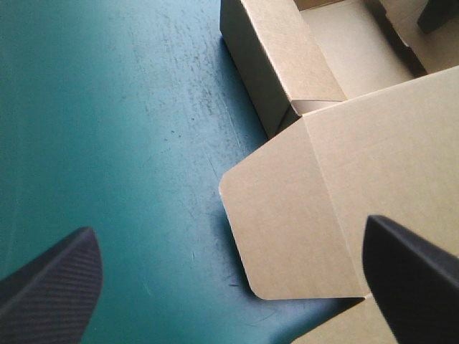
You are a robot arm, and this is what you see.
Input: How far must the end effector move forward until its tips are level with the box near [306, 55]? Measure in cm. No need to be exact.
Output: ~30 cm
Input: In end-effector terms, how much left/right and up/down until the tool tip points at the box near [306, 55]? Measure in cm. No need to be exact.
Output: 9 cm to the right, then 4 cm up
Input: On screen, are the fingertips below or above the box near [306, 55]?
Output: below
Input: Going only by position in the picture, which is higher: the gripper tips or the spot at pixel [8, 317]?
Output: the gripper tips
